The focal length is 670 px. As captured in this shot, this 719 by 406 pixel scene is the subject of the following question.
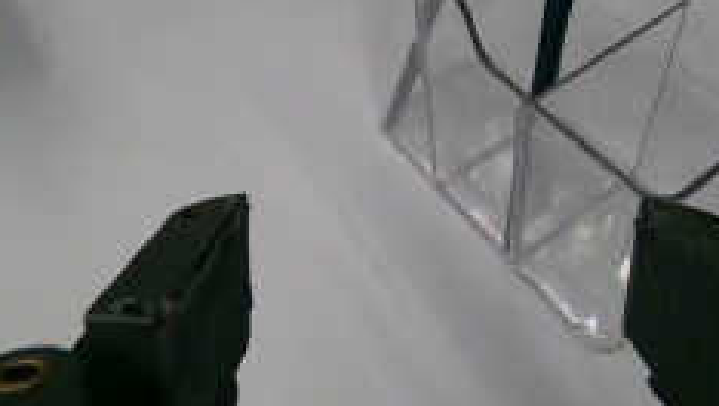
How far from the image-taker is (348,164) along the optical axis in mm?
264

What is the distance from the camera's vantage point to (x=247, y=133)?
283mm

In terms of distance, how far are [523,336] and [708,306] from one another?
13.7 cm

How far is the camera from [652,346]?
9.2 centimetres

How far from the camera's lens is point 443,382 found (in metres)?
0.209

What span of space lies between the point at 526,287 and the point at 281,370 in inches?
3.38

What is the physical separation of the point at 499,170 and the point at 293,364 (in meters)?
0.092

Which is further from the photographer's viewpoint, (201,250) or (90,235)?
(90,235)

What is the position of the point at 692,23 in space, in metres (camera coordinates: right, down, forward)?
(0.092, -0.050, 0.180)

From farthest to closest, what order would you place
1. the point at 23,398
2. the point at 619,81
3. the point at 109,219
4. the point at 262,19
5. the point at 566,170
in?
the point at 262,19 → the point at 109,219 → the point at 619,81 → the point at 566,170 → the point at 23,398

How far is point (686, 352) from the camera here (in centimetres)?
8.4

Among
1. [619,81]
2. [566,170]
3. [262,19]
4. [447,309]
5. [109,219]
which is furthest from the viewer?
[262,19]

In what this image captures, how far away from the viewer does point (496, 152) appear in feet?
0.619

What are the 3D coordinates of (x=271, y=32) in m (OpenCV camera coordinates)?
(-0.041, -0.081, 0.316)

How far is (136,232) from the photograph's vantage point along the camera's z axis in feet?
0.865

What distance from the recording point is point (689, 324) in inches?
3.29

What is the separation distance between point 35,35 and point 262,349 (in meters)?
0.225

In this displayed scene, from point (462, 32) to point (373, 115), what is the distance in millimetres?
114

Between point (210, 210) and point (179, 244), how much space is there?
1.0 centimetres

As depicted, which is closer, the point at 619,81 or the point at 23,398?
the point at 23,398

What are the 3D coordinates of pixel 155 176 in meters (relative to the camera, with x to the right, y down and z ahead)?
(-0.084, -0.011, 0.278)

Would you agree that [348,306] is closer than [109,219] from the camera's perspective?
Yes

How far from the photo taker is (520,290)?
222 mm
